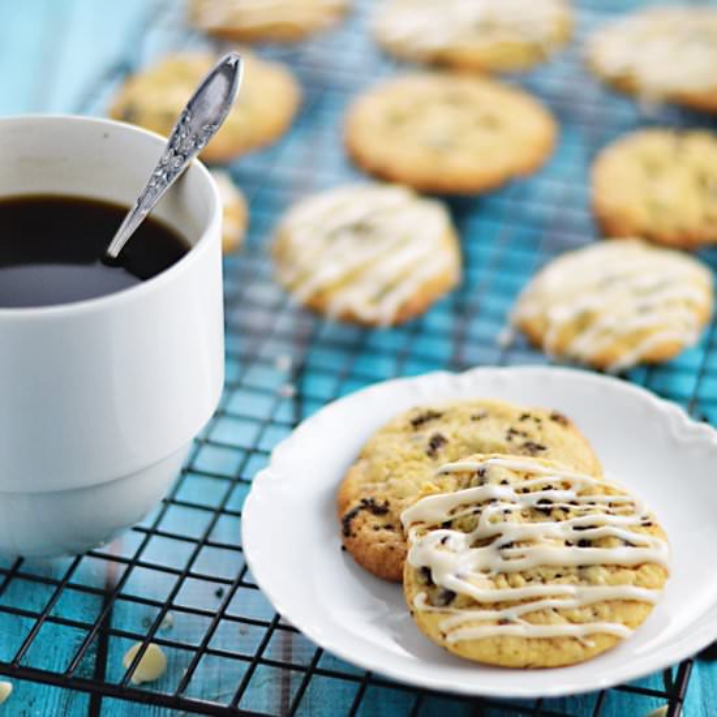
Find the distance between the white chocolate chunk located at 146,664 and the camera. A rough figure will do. 532 millimeters
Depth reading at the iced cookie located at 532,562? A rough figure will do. 488 millimeters
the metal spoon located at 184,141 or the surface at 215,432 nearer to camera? the metal spoon located at 184,141
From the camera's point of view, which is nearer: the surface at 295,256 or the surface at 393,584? the surface at 393,584
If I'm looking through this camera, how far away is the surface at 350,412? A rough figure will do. 571 millimeters
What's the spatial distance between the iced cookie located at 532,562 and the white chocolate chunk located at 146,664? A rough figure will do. 115 millimeters
